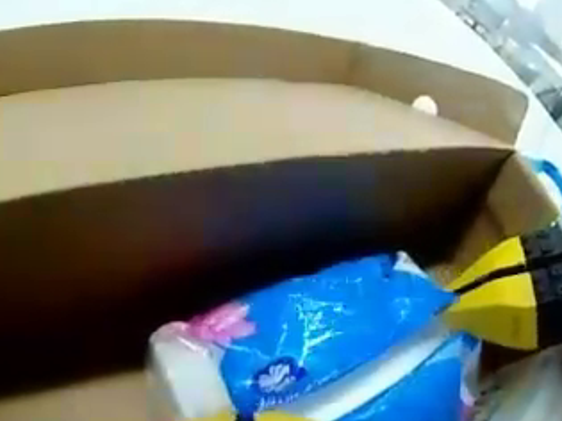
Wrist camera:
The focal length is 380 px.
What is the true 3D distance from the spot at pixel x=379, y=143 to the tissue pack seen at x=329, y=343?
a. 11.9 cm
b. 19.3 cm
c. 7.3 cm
c
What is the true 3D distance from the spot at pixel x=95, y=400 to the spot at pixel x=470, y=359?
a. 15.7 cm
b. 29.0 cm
a
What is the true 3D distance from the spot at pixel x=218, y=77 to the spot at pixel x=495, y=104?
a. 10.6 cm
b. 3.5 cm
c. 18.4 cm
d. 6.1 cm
c
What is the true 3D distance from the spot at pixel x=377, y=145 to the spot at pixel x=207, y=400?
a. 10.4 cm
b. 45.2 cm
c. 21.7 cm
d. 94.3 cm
a
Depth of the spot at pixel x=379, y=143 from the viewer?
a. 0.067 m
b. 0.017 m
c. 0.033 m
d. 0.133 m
d
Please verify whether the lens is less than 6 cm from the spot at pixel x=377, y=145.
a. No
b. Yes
a
